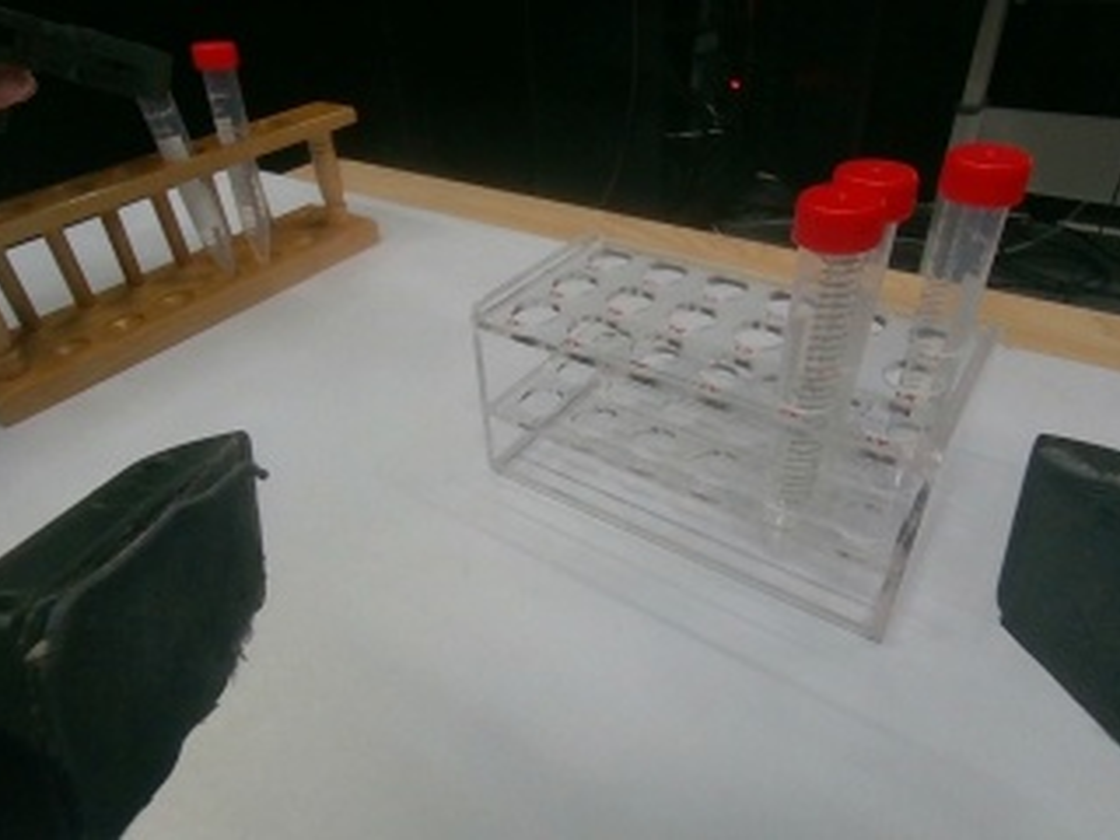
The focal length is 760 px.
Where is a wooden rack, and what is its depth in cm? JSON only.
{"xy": [36, 358], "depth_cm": 37.1}
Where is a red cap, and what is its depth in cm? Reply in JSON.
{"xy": [988, 166], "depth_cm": 19.5}
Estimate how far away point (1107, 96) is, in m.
1.494
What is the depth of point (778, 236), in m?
1.921
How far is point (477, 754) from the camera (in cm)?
20.9
